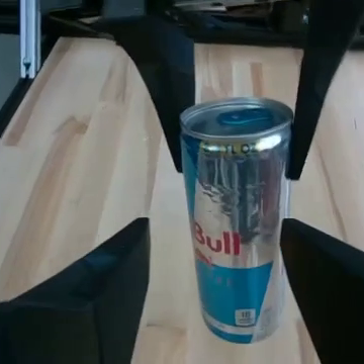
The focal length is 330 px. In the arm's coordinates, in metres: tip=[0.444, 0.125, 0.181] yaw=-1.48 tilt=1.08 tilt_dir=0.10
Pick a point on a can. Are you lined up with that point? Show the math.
Can: at (237, 233)
Spot straight below the gripper: (213, 321)
Gap right in the image ~ 0.009 m
Gap up in the image ~ 0.021 m
Image right, in the arm's axes = (cos(yaw), sin(yaw)) = (cos(-1.48), sin(-1.48)) = (0.091, -0.996)
Image up, in the arm's axes = (-sin(yaw), cos(yaw)) = (0.996, 0.091)
Move = gap right * image right + gap up * image up = 0.009 * (0.091, -0.996) + 0.021 * (0.996, 0.091) = (0.022, -0.007) m
Goal = tip + move = (0.444, 0.125) + (0.022, -0.007) = (0.466, 0.118) m
Distance to move = sqrt(0.022**2 + (-0.007)**2) = 0.023 m
Lined up (within 0.02 m)? 0.023 >= 0.02, so no
